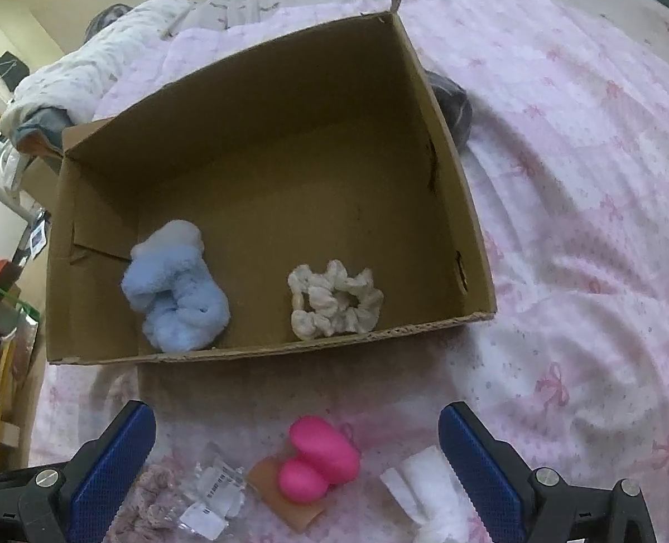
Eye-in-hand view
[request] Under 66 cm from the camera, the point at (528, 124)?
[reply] Yes
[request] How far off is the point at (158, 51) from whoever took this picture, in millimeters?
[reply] Looks like 662 mm.
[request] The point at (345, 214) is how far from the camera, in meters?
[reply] Depth: 0.26 m.
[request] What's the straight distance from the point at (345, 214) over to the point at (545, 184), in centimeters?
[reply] Best guess: 17 cm.
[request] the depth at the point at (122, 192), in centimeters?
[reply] 29 cm from the camera.
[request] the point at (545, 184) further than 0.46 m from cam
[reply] No
